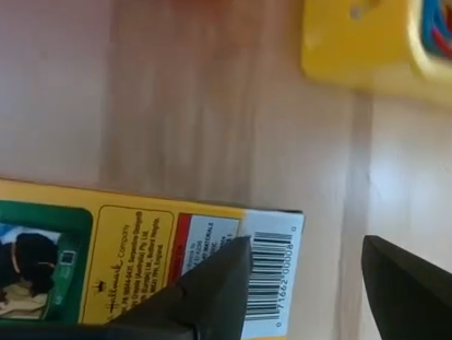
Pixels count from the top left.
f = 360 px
Q1. Am I, at my fingertips, closer than 2 in to the yellow-and-green printed card packet at x=90, y=277?
1. Yes 2. No
A1. 2

